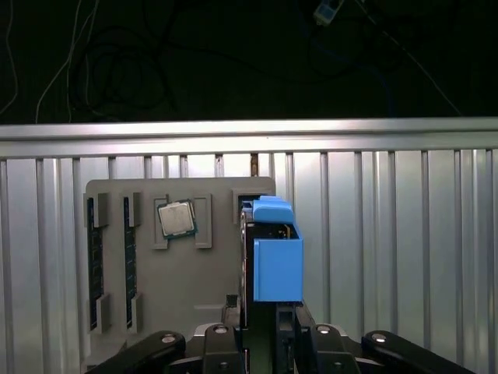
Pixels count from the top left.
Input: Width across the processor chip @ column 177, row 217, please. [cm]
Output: 4 centimeters
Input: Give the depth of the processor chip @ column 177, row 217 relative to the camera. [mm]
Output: 326 millimeters
